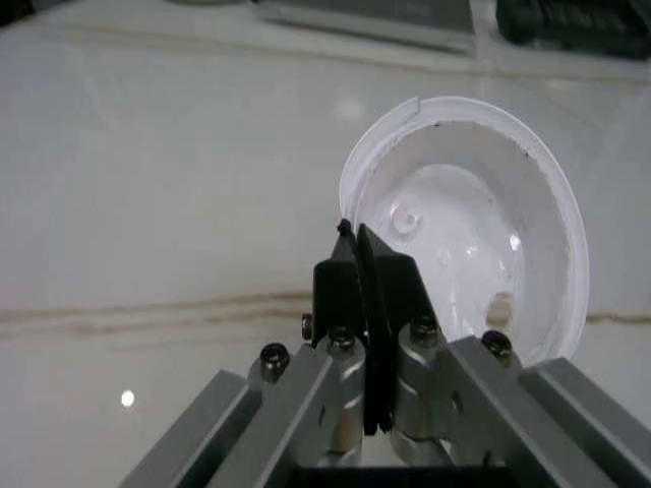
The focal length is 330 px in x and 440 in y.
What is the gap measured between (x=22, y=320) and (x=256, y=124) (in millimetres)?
212

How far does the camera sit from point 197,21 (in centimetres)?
49.4

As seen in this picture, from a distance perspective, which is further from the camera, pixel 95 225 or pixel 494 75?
pixel 494 75

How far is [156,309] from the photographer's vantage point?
0.643 ft

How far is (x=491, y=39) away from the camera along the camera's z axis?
0.478 meters

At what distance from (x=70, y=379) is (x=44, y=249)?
9.3 centimetres

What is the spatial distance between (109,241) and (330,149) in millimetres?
183

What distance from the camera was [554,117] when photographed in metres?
0.348

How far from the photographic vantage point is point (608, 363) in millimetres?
183

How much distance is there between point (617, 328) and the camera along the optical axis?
0.196m

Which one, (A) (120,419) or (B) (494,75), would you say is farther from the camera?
(B) (494,75)

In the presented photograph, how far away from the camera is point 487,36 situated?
0.485 m

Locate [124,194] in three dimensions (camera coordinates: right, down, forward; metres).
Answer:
(-0.157, -0.030, 0.256)

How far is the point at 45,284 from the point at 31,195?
0.282 ft

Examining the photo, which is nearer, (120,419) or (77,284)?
(120,419)

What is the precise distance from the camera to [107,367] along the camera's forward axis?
174mm

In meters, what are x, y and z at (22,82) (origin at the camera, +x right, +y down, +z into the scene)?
(-0.340, -0.138, 0.365)

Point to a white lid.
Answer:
(477, 218)
